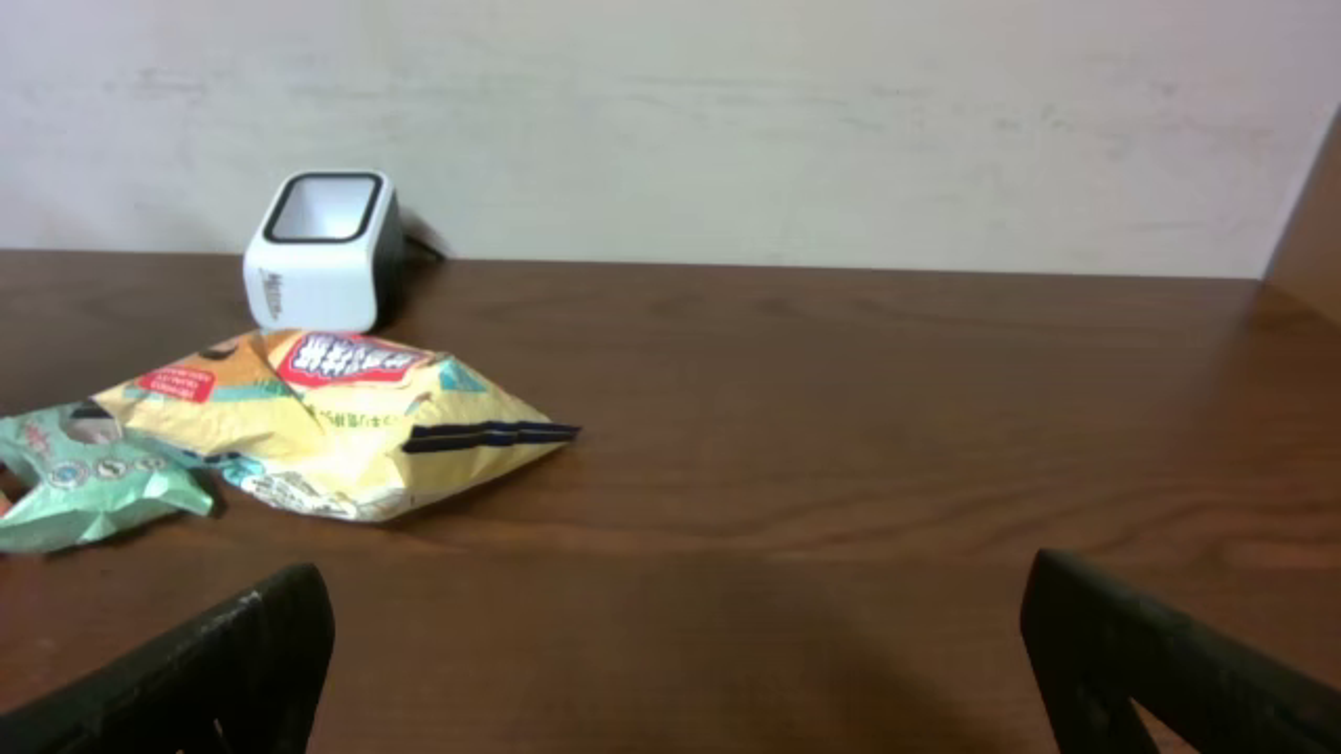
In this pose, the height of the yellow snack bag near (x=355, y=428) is 6.5 centimeters.
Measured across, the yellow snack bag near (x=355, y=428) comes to 9.4 centimeters.
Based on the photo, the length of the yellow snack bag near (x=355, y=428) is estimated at 22.6 centimeters.
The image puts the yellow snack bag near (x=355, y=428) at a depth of 32.5 centimeters.
